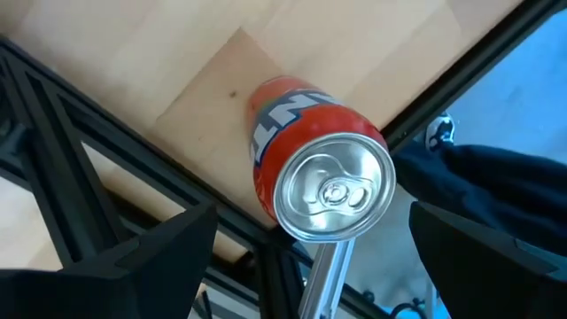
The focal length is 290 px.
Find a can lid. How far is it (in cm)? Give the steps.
Position in the image: (335, 184)
Edges: (275, 187), (394, 187)
Size in pixels = 394 − 275 = 119 px
Physical size ≈ 5.4 cm
Distance from the camera = focal length × physical size / size in pixels = 290 × 5.4 / 119 = 13.2 cm
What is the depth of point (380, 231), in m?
1.36
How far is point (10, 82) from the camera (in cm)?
15.8
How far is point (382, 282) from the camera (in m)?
1.53
